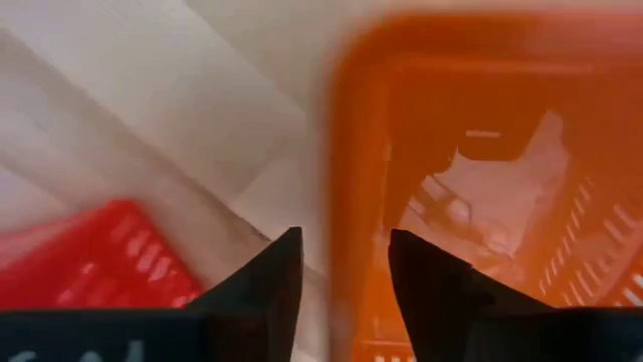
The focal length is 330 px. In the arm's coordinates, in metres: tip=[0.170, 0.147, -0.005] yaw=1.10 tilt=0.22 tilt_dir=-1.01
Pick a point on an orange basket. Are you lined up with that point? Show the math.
Orange basket: pixel (485, 102)
Where the gripper would land: (350, 238)
Gap right in the picture ≈ 0.034 m
Gap up in the picture ≈ 0.045 m
Picture right, in the arm's axes = (cos(yaw), sin(yaw)) = (cos(1.10), sin(1.10)) = (0.454, 0.891)
Picture up, in the arm's axes = (-sin(yaw), cos(yaw)) = (-0.891, 0.454)
Move = gap right × picture right + gap up × picture up = 0.034 × (0.454, 0.891) + 0.045 × (-0.891, 0.454) = (-0.025, 0.051) m
Goal = tip + move = (0.170, 0.147) + (-0.025, 0.051) = (0.145, 0.198) m
Length of the move = √((-0.025)² + 0.051²) = 0.057 m
Lined up (within 0.02 m)? 0.057 ≥ 0.02, so no
